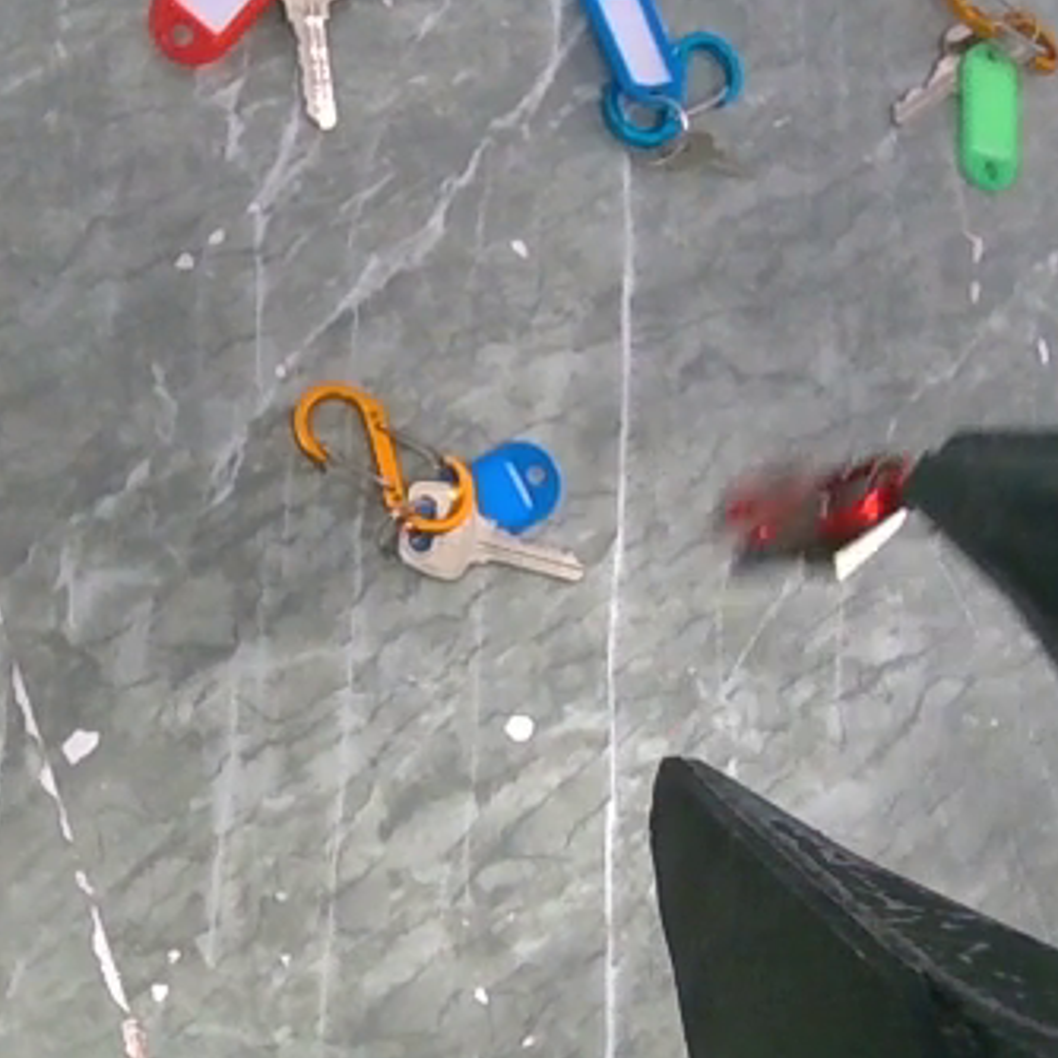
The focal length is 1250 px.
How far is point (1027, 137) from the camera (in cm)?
40.8
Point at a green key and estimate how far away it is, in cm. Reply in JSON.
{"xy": [986, 144], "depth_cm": 39.7}
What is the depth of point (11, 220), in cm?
29.5
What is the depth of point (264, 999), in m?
0.295
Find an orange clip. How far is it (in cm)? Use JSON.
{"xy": [1021, 23], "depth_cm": 40.6}
